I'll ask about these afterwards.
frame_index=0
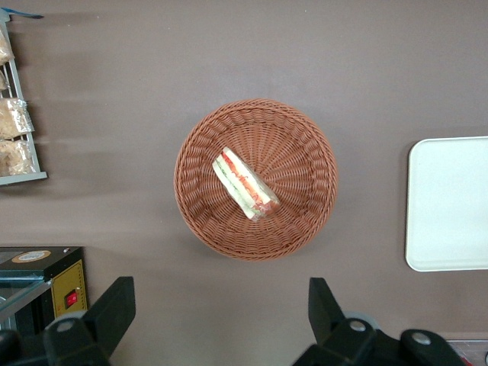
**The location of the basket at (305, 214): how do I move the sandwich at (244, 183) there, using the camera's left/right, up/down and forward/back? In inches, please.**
4.6in right, 2.3in down and 3.1in forward.

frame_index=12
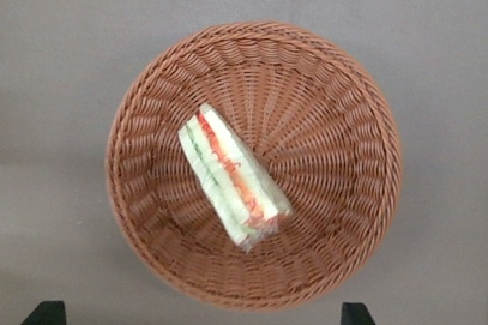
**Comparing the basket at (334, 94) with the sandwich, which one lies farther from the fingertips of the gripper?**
The basket.

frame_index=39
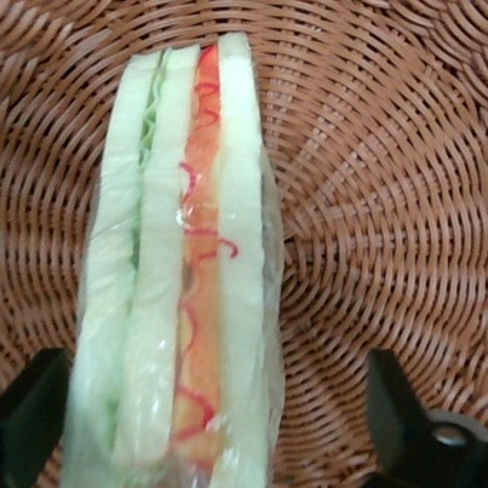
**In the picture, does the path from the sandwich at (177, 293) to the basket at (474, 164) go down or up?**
Up.

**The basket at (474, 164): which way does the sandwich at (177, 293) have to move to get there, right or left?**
Right.

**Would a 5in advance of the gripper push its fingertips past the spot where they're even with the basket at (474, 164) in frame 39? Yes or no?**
Yes.

